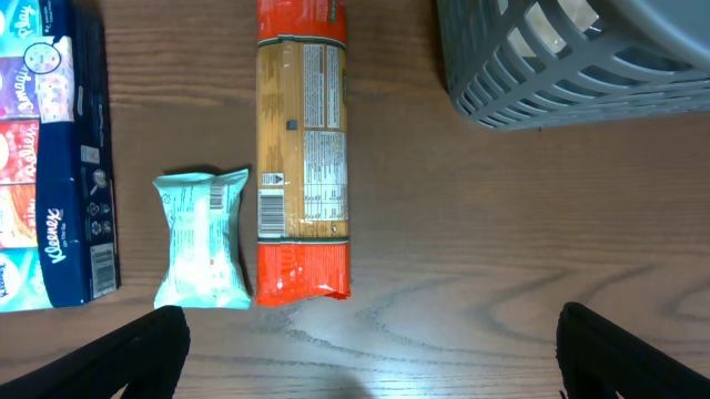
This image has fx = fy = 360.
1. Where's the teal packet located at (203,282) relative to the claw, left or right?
left
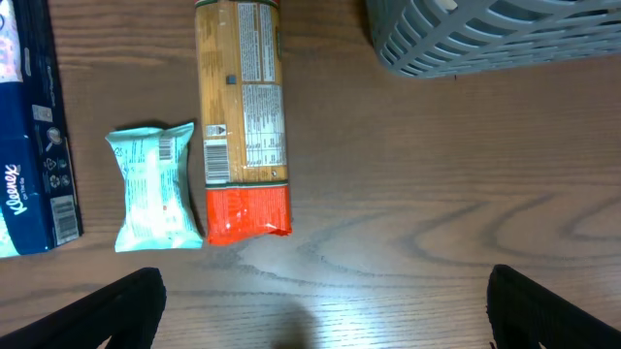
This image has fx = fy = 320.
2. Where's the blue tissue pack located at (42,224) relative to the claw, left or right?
left
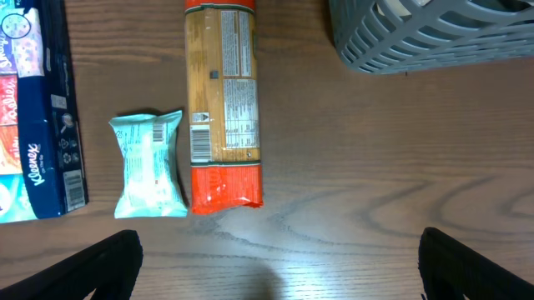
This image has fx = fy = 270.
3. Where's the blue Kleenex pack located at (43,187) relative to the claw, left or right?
left
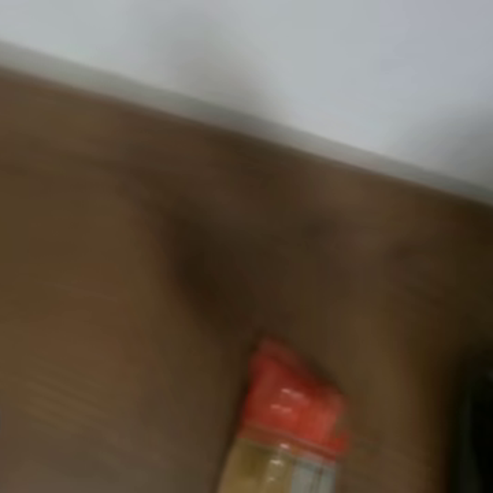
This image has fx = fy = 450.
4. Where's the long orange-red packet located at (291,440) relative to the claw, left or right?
right
